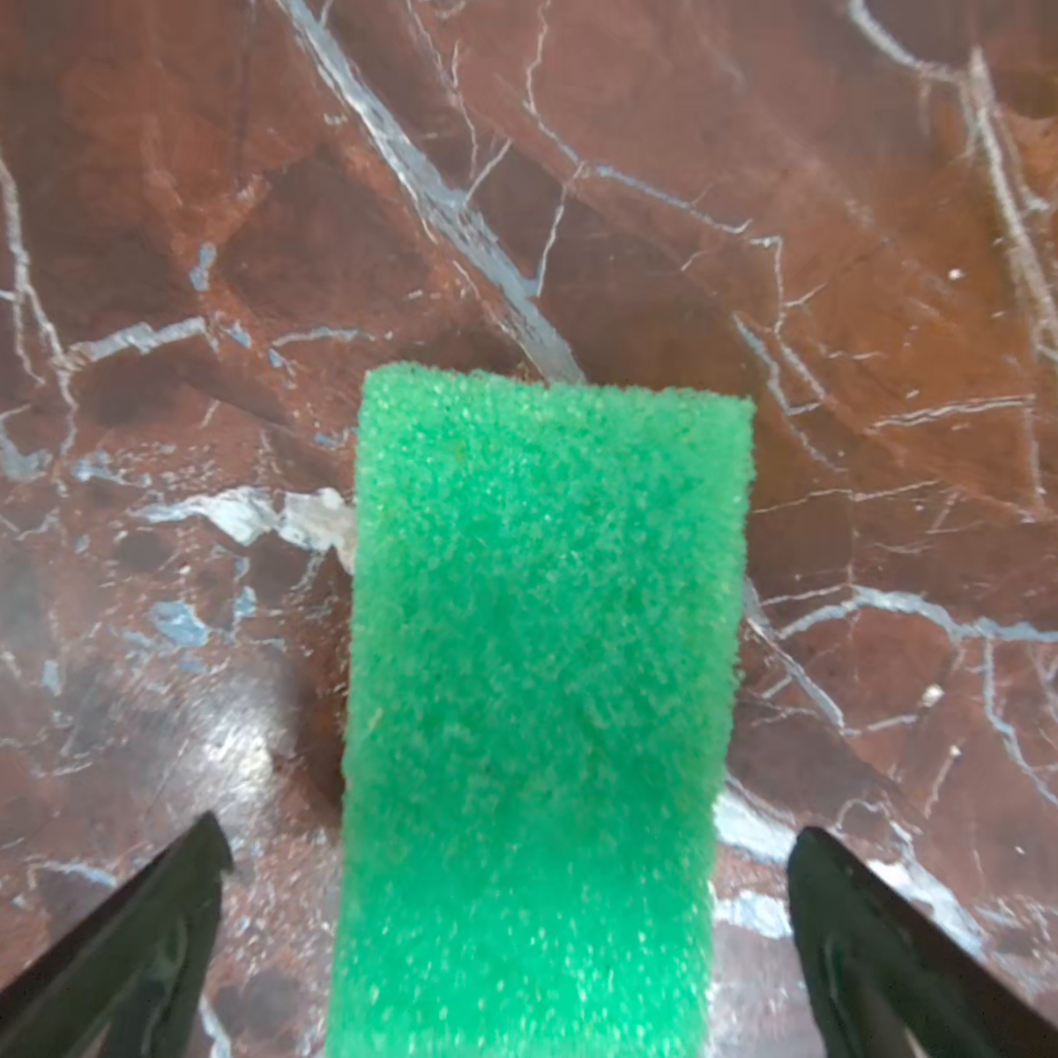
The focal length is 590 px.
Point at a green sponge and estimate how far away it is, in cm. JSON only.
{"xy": [540, 642], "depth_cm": 10.0}
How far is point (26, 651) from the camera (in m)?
0.11
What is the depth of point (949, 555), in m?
0.13
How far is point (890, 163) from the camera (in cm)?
12.3
